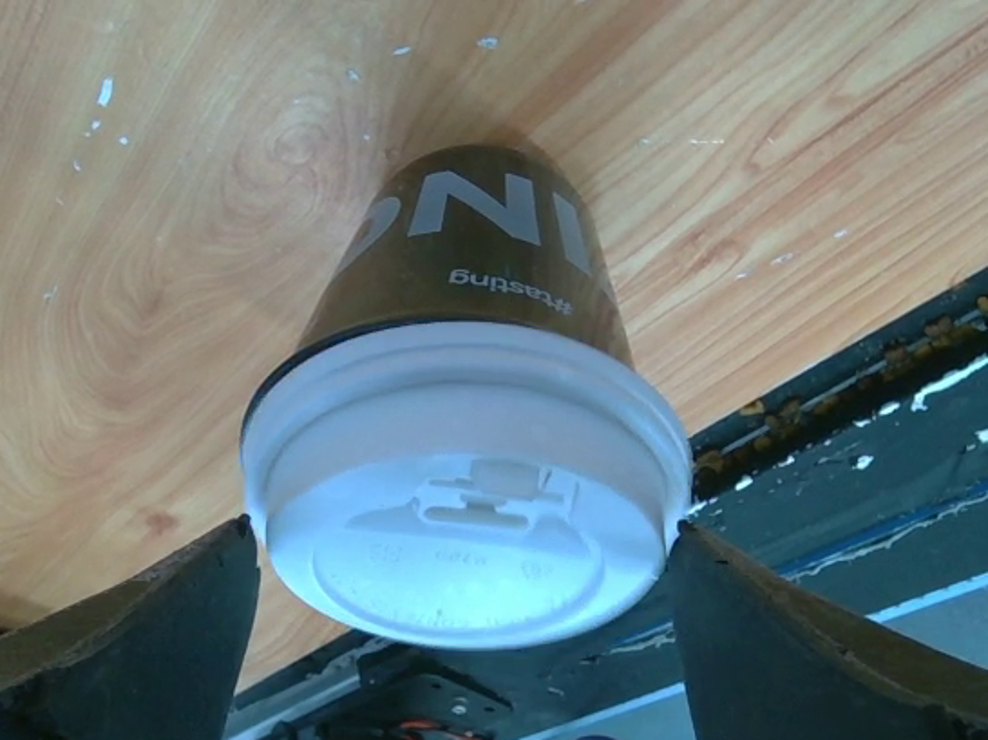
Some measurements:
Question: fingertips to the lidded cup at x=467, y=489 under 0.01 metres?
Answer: nope

